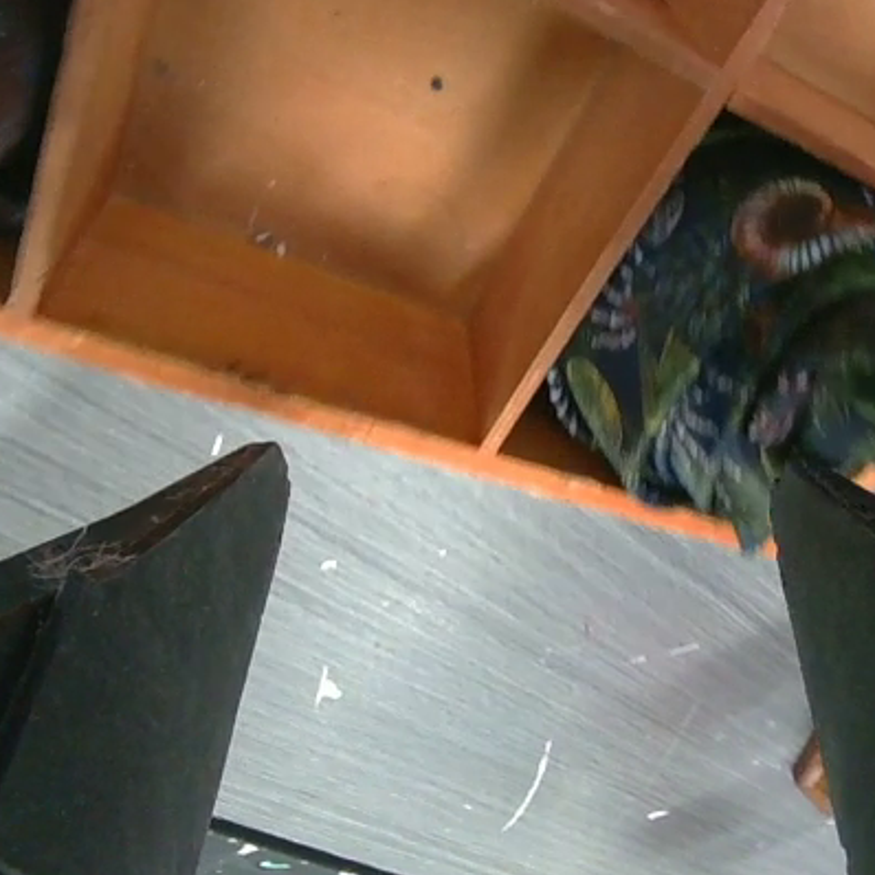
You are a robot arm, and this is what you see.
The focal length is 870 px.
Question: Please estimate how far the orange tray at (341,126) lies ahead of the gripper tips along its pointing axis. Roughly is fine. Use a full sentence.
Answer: The forward offset of the orange tray at (341,126) from the gripper's fingertips along the gripper's pointing direction is 6 cm.

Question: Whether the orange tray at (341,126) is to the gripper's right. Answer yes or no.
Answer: No

